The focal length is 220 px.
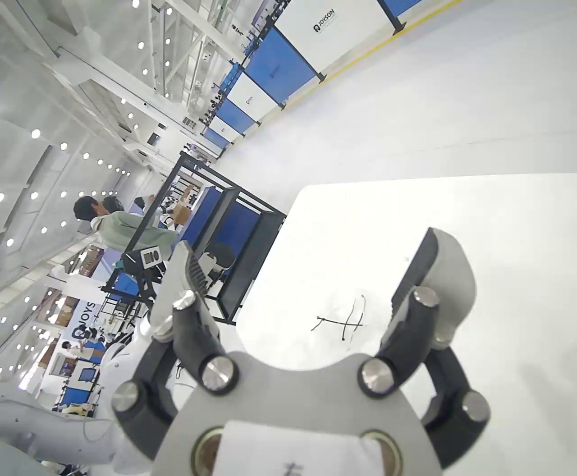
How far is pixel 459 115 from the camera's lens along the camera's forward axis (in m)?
1.305

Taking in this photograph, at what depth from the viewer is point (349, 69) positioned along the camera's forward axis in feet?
10.043

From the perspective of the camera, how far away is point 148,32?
4.431 meters

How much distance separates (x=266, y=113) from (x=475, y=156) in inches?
206.56

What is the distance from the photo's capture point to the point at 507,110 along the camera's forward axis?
3.525 feet

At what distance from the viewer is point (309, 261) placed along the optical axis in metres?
0.621

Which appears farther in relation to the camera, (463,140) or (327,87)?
(327,87)

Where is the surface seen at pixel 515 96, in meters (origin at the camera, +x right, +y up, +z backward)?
(1.235, 0.744, -1.068)

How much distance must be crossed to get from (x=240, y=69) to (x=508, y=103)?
4.965 metres

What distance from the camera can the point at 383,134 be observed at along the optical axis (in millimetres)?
1800

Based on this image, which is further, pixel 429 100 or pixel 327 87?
pixel 327 87

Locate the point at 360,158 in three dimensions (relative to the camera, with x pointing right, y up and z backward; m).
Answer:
(0.608, 0.631, -1.878)

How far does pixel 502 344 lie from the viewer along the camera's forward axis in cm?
25.1

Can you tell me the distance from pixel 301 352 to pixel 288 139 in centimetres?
370.6

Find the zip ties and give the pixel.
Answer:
(346, 323)

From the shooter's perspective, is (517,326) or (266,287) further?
(266,287)

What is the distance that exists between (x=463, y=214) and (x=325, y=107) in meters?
3.250

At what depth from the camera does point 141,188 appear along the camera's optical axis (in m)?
6.041
